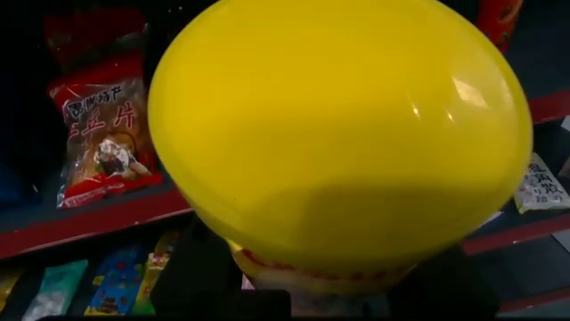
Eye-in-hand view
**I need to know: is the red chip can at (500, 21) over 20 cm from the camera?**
Yes

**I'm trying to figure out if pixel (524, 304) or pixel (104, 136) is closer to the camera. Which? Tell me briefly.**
Out of pixel (524, 304) and pixel (104, 136), closest to the camera is pixel (104, 136).

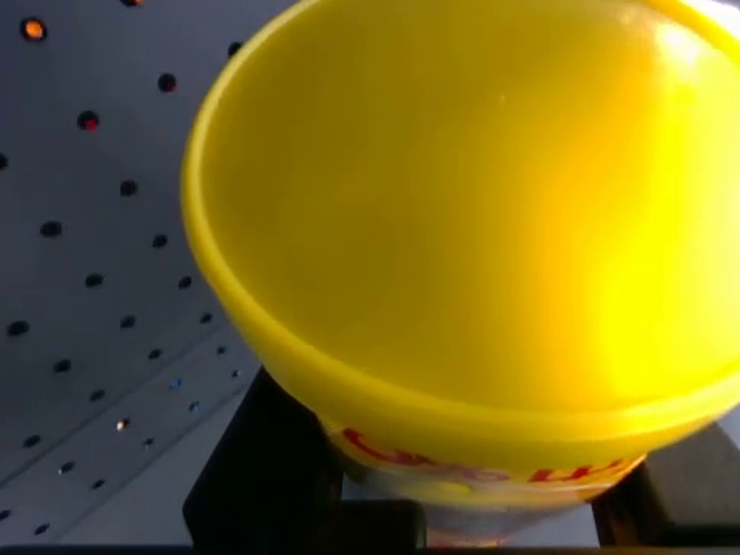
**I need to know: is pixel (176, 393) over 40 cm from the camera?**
No

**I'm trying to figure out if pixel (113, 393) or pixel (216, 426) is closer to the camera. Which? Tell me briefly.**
Out of pixel (113, 393) and pixel (216, 426), closest to the camera is pixel (113, 393).

